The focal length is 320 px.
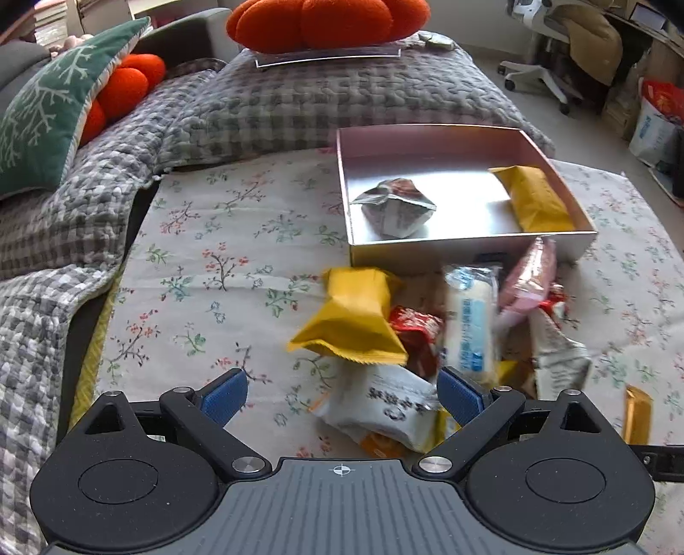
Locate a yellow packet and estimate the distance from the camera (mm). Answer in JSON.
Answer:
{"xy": [536, 198], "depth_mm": 267}

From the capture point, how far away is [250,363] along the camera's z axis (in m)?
0.25

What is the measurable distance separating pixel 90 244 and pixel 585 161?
152.6cm

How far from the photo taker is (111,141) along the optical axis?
0.36m

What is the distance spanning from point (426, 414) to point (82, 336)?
332 mm

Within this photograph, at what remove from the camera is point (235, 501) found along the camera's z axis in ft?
0.16

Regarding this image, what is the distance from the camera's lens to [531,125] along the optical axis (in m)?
0.37

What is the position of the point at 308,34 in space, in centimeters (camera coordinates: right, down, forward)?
(-5.1, -38.7, 35.4)

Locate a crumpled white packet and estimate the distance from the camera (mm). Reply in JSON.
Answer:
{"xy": [395, 207], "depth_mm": 260}

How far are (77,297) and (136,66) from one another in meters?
0.53

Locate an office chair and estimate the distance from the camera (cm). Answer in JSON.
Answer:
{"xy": [543, 72], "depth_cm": 119.6}

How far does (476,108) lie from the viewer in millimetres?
356

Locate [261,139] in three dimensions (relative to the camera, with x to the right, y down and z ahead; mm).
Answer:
(-109, -208, 381)

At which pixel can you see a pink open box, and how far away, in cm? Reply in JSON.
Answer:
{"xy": [427, 139], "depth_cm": 35.6}

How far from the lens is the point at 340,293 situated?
21.0 cm

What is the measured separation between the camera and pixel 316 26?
0.34 m

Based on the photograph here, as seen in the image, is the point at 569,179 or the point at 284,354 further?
the point at 569,179

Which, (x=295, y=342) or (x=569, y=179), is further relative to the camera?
(x=569, y=179)

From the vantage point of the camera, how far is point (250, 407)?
22.6 centimetres

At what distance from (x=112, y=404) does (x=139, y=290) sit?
0.26 metres
